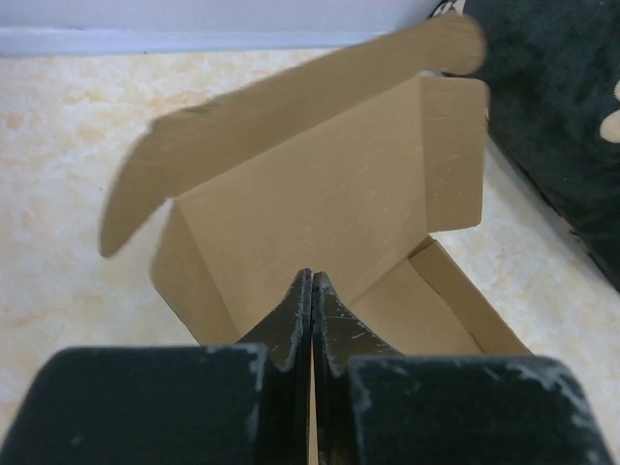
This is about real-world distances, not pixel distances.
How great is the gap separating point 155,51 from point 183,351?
1.860ft

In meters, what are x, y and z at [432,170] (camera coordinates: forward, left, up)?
(0.371, -0.115, 0.061)

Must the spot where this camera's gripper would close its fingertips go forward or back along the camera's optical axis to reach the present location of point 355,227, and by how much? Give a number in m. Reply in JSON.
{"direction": "forward", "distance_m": 0.194}

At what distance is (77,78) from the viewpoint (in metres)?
0.45

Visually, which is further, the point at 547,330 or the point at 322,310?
the point at 547,330

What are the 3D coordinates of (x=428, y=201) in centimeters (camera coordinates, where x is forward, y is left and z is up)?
(40.0, -12.0, 3.3)

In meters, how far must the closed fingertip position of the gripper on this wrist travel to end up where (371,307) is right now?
0.31

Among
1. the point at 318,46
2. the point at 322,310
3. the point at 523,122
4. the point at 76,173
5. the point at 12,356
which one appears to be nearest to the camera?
the point at 322,310

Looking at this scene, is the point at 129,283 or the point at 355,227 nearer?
the point at 355,227

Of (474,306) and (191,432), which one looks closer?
(191,432)

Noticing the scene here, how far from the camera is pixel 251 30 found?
0.56m

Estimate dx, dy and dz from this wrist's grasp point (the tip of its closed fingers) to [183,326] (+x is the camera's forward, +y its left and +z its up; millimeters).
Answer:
(227, 132, -74)

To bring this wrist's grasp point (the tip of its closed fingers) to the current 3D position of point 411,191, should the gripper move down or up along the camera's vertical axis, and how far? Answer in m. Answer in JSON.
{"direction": "up", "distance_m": 0.061}

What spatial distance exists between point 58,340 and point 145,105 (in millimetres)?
283

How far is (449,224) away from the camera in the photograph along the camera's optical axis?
416 mm

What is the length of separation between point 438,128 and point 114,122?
36.2 cm

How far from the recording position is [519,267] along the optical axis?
545 mm

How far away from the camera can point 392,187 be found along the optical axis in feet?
1.16

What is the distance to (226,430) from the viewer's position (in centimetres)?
3.0

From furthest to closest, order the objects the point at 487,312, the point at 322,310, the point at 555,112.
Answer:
the point at 555,112
the point at 487,312
the point at 322,310

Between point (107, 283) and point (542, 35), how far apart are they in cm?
59.7

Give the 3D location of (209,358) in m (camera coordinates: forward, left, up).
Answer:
(0.034, 0.009, -0.011)

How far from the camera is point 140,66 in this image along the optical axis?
481 mm

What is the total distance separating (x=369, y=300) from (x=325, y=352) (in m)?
0.38

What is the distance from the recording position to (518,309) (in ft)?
1.69

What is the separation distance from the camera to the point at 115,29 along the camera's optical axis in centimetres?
48.4

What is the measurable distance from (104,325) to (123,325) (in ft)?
0.06
